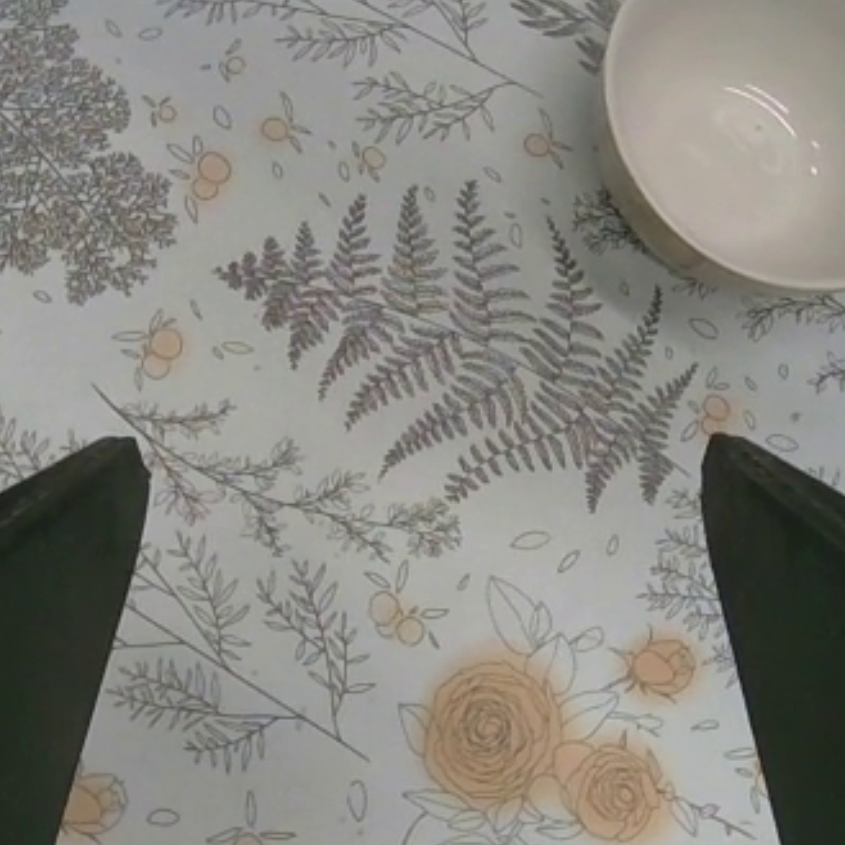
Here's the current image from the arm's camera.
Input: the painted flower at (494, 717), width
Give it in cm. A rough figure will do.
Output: 4 centimetres
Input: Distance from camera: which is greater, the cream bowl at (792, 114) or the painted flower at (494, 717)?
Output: the cream bowl
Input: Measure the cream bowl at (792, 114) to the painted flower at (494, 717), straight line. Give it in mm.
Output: 227 millimetres
